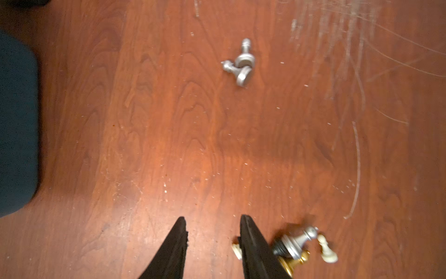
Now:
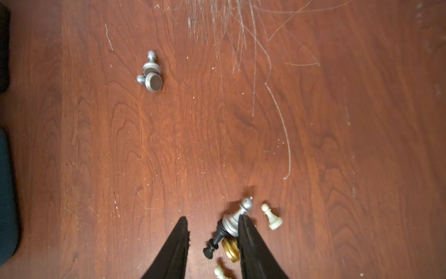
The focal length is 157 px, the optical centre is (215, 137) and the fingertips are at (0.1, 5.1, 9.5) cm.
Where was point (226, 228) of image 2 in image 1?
[288, 248]
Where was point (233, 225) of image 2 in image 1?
[296, 248]
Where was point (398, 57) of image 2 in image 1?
out of view
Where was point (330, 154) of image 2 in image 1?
[391, 209]
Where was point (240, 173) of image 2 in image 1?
[305, 199]
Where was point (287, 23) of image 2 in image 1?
[392, 71]
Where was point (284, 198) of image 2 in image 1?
[339, 235]
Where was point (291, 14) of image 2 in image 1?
[398, 64]
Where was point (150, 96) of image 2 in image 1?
[230, 88]
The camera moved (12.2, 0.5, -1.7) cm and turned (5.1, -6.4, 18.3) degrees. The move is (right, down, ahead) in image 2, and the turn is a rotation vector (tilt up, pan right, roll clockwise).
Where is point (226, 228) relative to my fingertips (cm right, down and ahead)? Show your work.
Match in image 1: (288, 248)
Lens distortion: small
Without the rotation = (288, 248) rotated by (-5.1, 6.4, -18.3) degrees = (356, 243)
Shift in x = 356 - 226 = 130 px
Pixels from centre = 356 - 215 = 141 px
Depth = (focal length × move right - pixels from centre × move ahead) / shift = (157 × 12.2 - 141 × (-1.7)) / 130 = (1915.4 - (-239.7)) / 130 = 2155.1 / 130 = 16.6 cm
Right of the camera ≈ 1.1 cm
Down from the camera ≈ 9.0 cm
From the fingertips = (right, down, depth) - fingertips = (1.1, 9.0, 16.6) - (0.1, 5.1, 9.5) = (1.0, 3.9, 7.1) cm
Between the fingers? no
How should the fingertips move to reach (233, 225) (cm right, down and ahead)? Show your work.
Match in image 1: (296, 248)
Lens distortion: small
Without the rotation = (296, 248) rotated by (-5.1, 6.4, -18.3) degrees = (365, 241)
Shift in x = 365 - 233 = 132 px
Pixels from centre = 365 - 215 = 150 px
Depth = (focal length × move right - pixels from centre × move ahead) / shift = (157 × 12.2 - 150 × (-1.7)) / 132 = (1915.4 - (-255)) / 132 = 2170.4 / 132 = 16.4 cm
Right of the camera ≈ 1.8 cm
Down from the camera ≈ 8.6 cm
From the fingertips = (right, down, depth) - fingertips = (1.8, 8.6, 16.4) - (0.1, 5.1, 9.5) = (1.7, 3.5, 6.9) cm
Between the fingers? no
